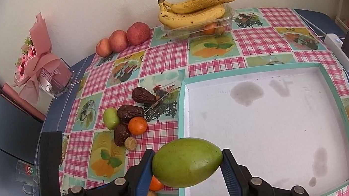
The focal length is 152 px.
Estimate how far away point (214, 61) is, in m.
0.30
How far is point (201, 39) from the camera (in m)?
0.35
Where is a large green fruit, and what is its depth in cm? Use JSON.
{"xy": [187, 162], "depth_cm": 9.5}
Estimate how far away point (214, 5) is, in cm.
30.9
